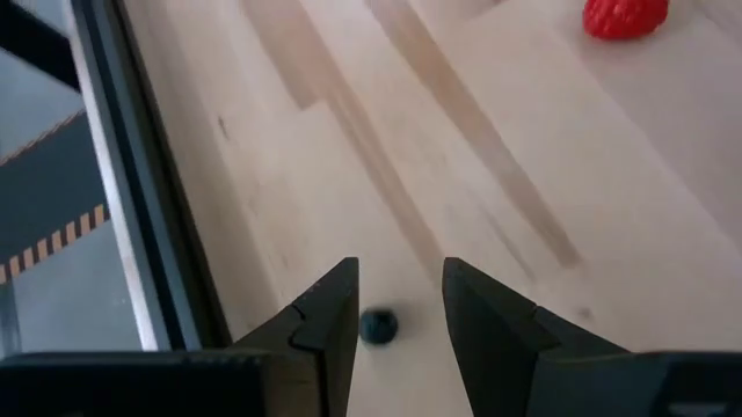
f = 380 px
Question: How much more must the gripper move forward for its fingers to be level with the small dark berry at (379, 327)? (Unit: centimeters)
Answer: 1.8 cm.

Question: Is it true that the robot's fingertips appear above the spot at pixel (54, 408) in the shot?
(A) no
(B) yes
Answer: B

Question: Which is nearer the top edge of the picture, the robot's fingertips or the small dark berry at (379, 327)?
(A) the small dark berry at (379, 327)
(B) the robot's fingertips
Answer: B

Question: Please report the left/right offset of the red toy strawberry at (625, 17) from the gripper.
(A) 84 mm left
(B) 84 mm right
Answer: B

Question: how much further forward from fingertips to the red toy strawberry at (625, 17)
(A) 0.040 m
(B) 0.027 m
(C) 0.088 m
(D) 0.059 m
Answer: D

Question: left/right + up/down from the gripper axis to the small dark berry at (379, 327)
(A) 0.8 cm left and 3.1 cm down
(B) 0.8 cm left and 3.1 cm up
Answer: A

